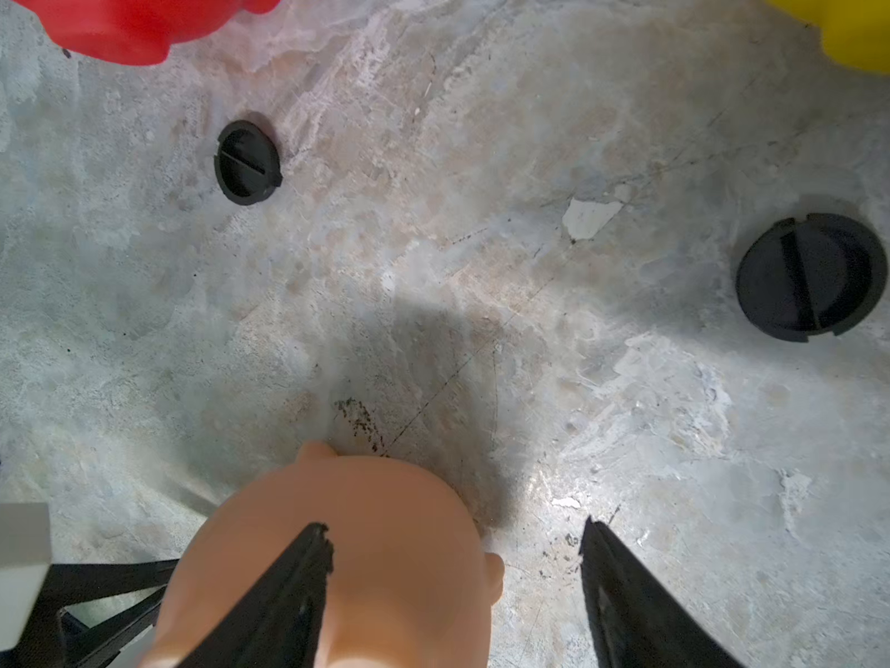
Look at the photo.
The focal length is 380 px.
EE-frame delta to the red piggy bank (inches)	left: 4.4, then up: 4.5, then forward: 3.5
